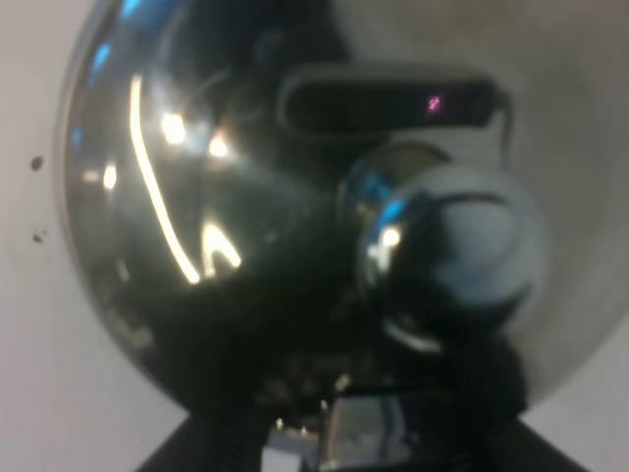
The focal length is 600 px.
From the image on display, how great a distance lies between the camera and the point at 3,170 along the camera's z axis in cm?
16.8

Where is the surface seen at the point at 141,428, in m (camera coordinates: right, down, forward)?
(-0.052, 0.056, 0.178)

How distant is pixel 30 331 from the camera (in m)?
0.168

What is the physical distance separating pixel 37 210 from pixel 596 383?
182 millimetres

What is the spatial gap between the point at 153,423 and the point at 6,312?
52 mm

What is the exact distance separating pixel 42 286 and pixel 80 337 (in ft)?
0.058

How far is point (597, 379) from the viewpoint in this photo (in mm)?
200

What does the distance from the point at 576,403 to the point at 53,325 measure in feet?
0.542

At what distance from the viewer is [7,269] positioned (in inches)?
6.56

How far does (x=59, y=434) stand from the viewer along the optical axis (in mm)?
174

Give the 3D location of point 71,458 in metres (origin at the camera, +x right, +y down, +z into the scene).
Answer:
(-0.071, 0.064, 0.175)

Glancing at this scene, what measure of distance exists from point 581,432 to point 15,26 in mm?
213

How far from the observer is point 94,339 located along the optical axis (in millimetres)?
173

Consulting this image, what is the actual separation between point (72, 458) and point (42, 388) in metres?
0.023

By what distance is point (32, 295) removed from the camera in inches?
6.62

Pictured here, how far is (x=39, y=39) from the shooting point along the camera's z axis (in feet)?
0.557

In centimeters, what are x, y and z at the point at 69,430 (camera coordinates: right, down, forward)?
(-7.1, 5.6, 17.4)

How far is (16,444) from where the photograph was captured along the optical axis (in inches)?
6.79
